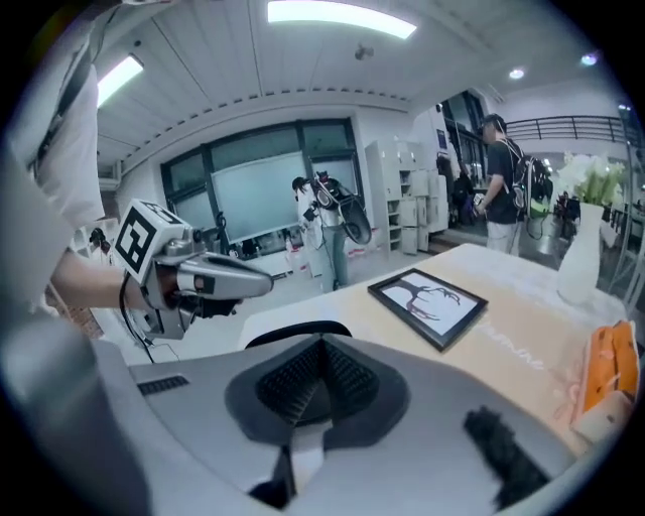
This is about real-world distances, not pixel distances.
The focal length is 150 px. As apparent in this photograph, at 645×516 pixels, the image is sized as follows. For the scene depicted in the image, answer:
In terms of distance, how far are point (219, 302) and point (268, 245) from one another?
2.599 meters

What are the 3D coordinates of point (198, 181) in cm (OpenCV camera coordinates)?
(-215.6, -132.0, 197.5)

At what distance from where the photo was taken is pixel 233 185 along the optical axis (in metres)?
2.167

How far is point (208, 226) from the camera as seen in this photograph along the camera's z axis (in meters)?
2.202

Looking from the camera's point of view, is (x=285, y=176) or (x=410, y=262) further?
(x=285, y=176)

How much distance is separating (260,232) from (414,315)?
2641 mm

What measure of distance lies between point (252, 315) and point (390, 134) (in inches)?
127.50

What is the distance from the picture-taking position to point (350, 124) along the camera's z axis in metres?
2.202

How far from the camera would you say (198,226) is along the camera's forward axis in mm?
2152

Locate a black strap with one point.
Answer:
(504,459)

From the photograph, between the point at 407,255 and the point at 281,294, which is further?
the point at 407,255

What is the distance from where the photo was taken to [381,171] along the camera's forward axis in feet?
6.430

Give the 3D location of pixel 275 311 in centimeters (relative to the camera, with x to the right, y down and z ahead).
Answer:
(-11.7, 12.6, 34.1)

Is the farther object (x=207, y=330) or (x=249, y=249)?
(x=249, y=249)

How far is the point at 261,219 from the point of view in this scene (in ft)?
7.966

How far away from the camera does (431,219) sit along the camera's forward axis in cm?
215.3

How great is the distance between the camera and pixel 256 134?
78.99 inches

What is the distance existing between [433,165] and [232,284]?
357.4cm
